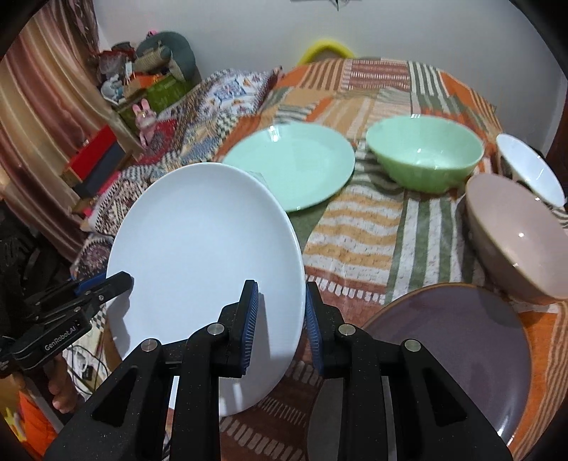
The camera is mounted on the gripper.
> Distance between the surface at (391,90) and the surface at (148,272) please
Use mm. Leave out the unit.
584
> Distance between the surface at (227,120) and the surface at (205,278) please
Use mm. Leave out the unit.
512
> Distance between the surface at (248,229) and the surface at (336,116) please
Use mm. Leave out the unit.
311
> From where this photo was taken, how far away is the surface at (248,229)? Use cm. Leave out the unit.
14.6
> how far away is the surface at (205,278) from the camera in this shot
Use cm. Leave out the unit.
15.2
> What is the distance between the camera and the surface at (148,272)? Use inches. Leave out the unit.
6.7
